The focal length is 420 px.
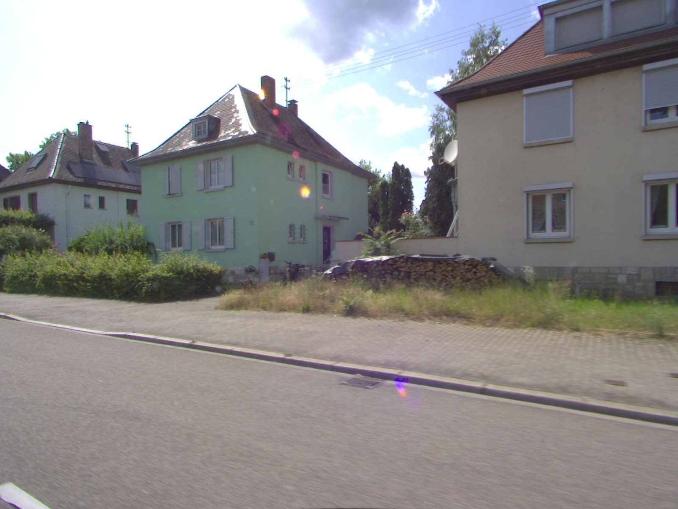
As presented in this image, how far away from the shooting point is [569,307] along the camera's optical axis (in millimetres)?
9540

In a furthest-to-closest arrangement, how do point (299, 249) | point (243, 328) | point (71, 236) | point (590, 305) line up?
1. point (71, 236)
2. point (299, 249)
3. point (590, 305)
4. point (243, 328)

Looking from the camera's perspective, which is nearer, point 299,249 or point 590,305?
point 590,305

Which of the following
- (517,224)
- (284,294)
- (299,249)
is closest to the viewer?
(284,294)

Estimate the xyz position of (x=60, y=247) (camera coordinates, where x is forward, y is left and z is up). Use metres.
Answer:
(29.88, 19.70, 0.46)

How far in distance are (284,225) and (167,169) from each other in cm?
768

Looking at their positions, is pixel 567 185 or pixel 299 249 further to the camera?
pixel 299 249

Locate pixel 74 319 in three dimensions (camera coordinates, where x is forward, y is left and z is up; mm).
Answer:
(11287, 7094, -1686)

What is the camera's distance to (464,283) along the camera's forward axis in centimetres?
1184

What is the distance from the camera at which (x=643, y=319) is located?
27.0 ft

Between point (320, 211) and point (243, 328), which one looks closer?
point (243, 328)

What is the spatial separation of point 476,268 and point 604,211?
14.6 feet

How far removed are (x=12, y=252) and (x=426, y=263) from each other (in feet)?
73.6

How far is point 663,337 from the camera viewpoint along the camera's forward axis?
720cm

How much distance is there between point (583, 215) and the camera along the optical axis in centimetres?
1276

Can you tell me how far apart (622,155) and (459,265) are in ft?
19.3

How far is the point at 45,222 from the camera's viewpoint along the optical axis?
94.6 feet

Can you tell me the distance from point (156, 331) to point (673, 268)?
44.8 ft

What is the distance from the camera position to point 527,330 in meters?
8.26

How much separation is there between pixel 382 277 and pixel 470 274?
9.13 feet

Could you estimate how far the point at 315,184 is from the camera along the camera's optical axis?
2391 cm

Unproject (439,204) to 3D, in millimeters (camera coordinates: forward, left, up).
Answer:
(27202, -6613, 3161)

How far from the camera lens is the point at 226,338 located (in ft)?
26.8
